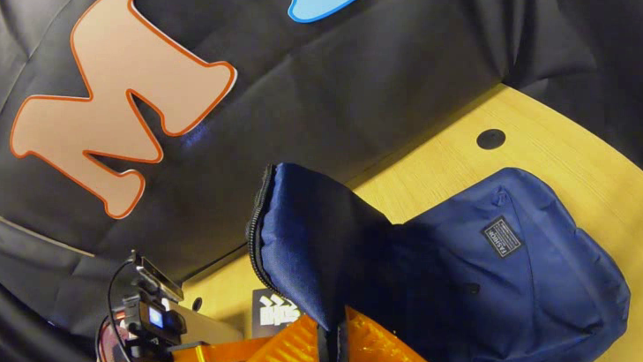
Of point [300, 111] and point [451, 320], is the latter farther from the camera? (yes/no)
Answer: No
Depth to point [224, 260], please. Report lengths in metres. Round it. Digits only.
Answer: 0.63
Give me the depth of point [359, 2]. Report lengths in metres. Round it. Digits only.
Answer: 0.36
How far does point [428, 207] lie from the point of view of this shot in metres? Round it. Digits only.
Answer: 0.44
Would you say point [266, 124] sits under 0.8 meters away from the camera? (yes/no)
Answer: Yes
Estimate how far from the lens point [190, 143] is. Report lengths in metres. Round it. Digits only.
Answer: 0.43
Can you measure point [224, 260] to point [266, 124] in metres? Round it. Digits only.
Answer: 0.40
